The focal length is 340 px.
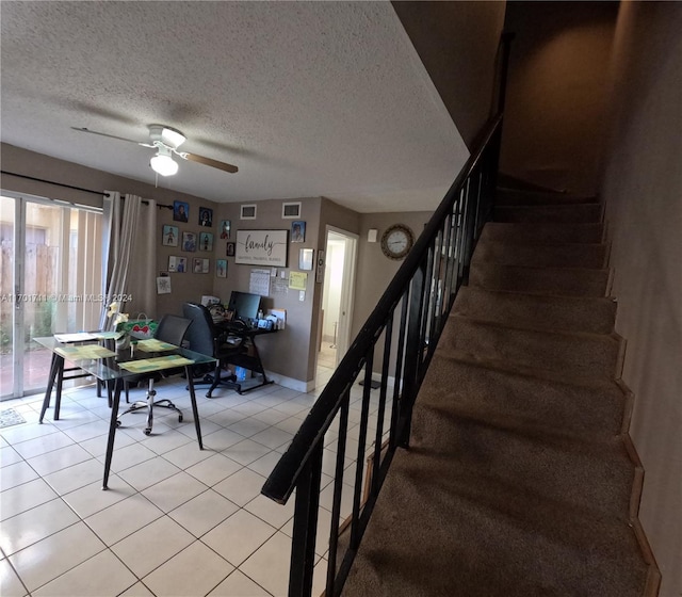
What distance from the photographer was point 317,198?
388cm

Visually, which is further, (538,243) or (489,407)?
(538,243)

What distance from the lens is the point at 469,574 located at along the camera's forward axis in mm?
1086

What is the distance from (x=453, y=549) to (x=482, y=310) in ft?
4.10

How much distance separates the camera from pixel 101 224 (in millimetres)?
3514

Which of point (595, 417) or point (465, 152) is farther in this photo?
point (465, 152)

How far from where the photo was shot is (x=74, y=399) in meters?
3.26

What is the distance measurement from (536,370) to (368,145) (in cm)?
171

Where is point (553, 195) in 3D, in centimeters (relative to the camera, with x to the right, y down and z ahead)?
(188, -91, 298)

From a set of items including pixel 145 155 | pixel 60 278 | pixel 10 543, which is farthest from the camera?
pixel 60 278

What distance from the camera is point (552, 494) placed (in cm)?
128

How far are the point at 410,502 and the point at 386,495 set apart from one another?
0.10 metres

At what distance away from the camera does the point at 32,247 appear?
3148mm

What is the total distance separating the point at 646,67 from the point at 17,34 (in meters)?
3.05

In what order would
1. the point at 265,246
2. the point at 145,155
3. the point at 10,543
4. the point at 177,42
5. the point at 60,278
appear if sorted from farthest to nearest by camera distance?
the point at 265,246 > the point at 60,278 > the point at 145,155 > the point at 10,543 > the point at 177,42

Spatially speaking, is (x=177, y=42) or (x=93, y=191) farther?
(x=93, y=191)

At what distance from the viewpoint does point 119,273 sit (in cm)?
357

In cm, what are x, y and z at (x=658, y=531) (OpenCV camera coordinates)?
(96, 70, 102)

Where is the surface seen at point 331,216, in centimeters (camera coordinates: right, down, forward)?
(-11, -99, 408)

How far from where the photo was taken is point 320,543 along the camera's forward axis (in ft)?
5.76

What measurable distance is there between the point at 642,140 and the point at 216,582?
3003 mm

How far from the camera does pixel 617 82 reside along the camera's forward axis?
2.57 metres

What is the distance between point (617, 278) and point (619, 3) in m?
2.94
